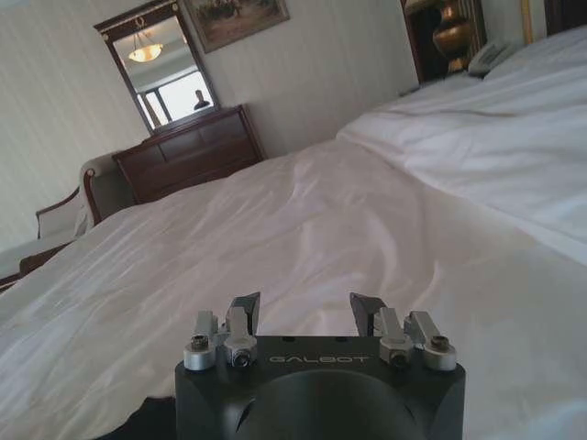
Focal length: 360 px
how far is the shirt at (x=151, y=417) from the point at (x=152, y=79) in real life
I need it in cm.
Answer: 321.7 centimeters
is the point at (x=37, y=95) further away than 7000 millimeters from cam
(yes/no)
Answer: No
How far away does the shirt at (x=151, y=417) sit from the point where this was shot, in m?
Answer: 0.337 meters
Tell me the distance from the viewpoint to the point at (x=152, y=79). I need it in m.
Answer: 3.040 meters
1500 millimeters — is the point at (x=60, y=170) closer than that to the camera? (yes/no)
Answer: No
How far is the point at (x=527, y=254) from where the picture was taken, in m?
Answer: 0.381 meters
